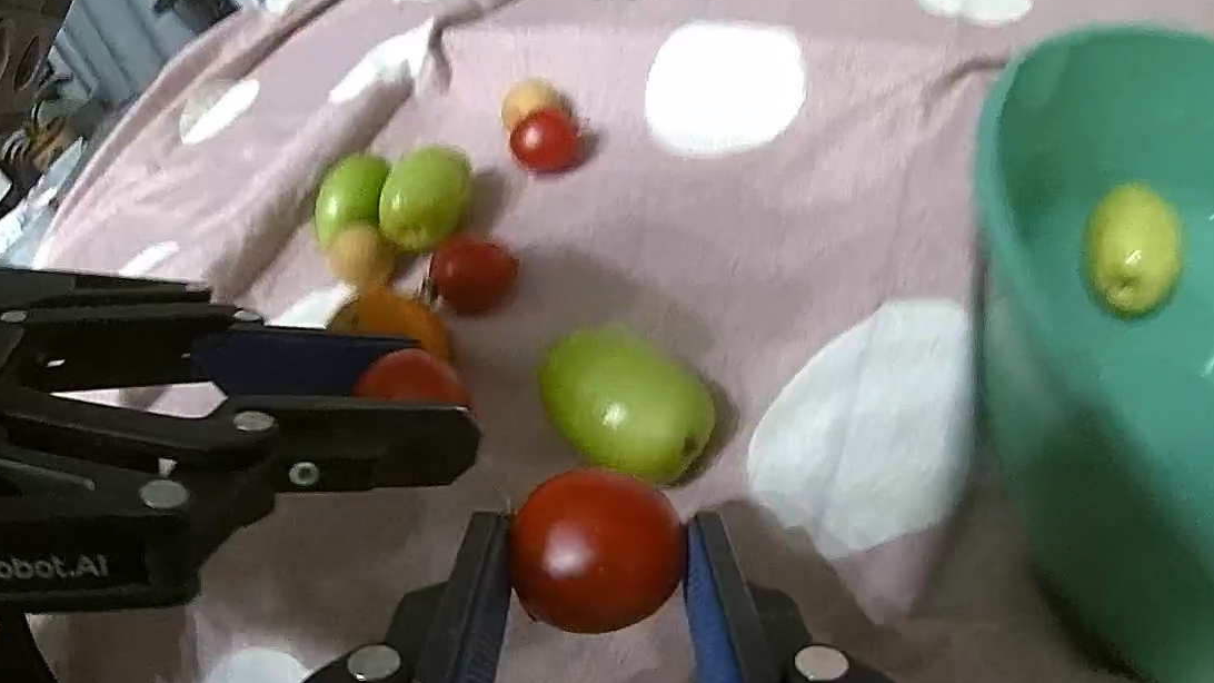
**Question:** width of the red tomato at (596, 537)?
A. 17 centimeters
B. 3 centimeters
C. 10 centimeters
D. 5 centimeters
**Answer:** B

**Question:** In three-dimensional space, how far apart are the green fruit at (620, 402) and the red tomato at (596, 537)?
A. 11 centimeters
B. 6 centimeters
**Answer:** B

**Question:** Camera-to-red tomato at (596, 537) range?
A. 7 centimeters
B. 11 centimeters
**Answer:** B

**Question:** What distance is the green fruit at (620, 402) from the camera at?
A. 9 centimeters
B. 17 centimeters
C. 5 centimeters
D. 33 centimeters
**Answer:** B

